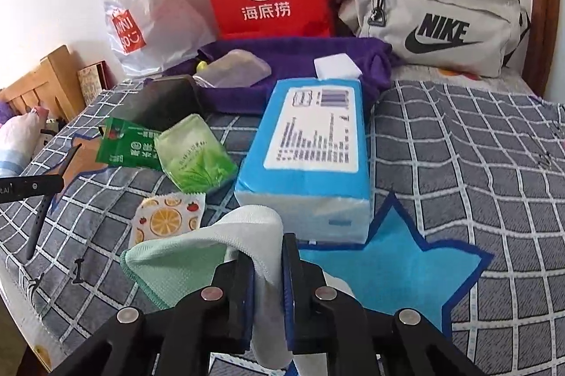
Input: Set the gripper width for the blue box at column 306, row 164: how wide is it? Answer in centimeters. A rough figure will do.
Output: approximately 9 cm
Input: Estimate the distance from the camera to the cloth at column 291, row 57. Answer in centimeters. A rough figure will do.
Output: approximately 45 cm
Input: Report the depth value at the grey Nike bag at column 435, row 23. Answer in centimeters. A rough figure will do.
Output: approximately 33 cm
